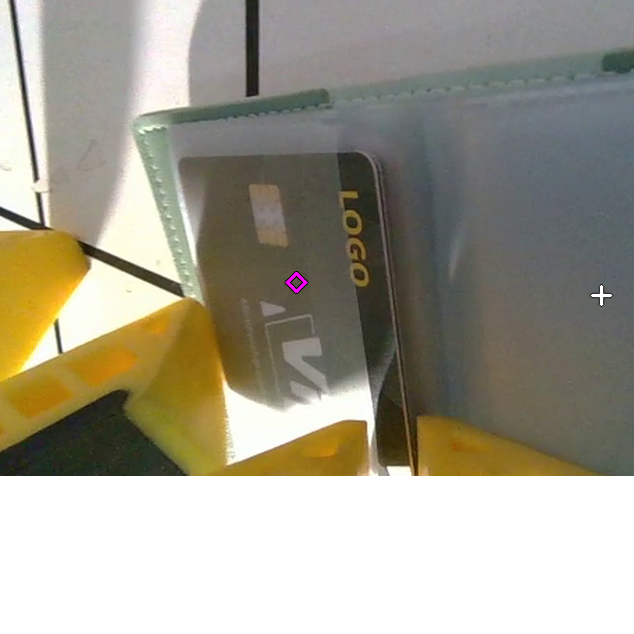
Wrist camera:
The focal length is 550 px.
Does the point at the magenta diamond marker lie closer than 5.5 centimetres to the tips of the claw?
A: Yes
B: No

A

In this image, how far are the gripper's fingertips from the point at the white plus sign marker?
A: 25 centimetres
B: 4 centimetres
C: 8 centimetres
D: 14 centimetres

B

